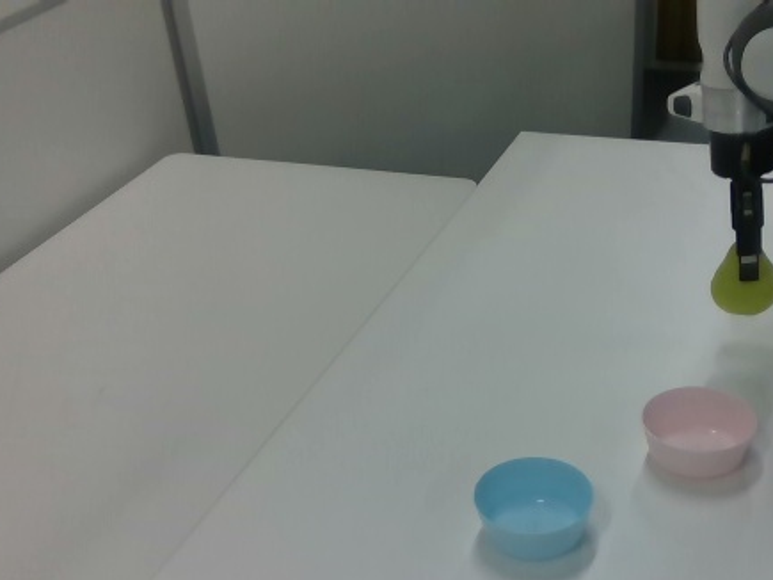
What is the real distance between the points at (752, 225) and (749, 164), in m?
0.06
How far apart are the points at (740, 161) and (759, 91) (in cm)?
15.9
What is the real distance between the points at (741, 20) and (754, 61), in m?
0.10
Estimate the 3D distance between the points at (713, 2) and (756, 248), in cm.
26.5
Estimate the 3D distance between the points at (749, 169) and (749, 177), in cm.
0.8
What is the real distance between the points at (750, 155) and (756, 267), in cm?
13.3
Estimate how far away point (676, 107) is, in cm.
119.7
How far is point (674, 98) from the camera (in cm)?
119.4
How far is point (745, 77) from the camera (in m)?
1.00
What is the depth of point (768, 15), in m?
0.97
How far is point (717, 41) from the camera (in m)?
1.09
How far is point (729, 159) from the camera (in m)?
1.16
